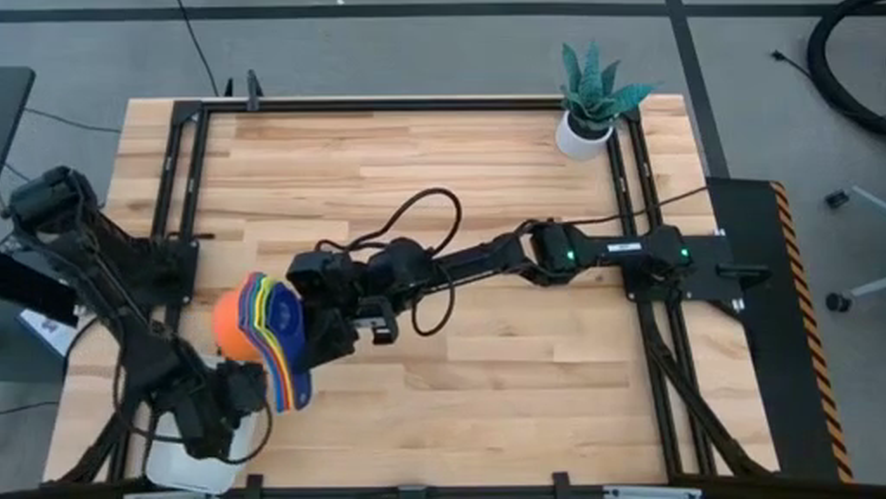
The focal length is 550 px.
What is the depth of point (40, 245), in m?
0.638
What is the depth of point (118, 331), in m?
0.670
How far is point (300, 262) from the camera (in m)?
0.636
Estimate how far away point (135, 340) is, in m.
0.677
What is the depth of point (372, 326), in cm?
63.1
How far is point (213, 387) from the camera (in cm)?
78.3
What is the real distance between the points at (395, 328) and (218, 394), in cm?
34.4
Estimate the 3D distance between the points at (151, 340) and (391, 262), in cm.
31.4
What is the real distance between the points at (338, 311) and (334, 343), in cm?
4.0
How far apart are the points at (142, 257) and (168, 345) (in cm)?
22.8
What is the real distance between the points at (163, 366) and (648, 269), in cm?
75.0
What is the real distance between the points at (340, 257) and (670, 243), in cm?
57.7
